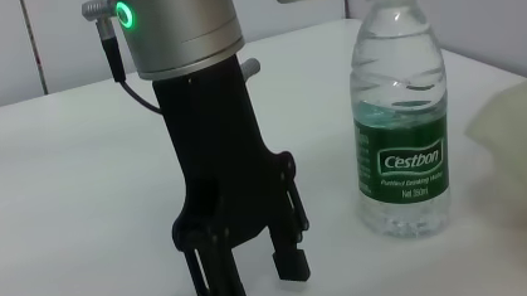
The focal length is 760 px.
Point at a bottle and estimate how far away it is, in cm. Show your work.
Pixel: (398, 62)
Edges: (352, 99), (445, 97)
Size in pixels = sqrt((445 - 352)**2 + (99 - 97)**2) = 93 px
True size ~ 5.7 cm
Depth = focal length * true size / size in pixels = 760 * 5.7 / 93 = 46.6 cm
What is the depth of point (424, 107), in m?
0.47
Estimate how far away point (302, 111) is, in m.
0.74
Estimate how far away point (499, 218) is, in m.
0.52
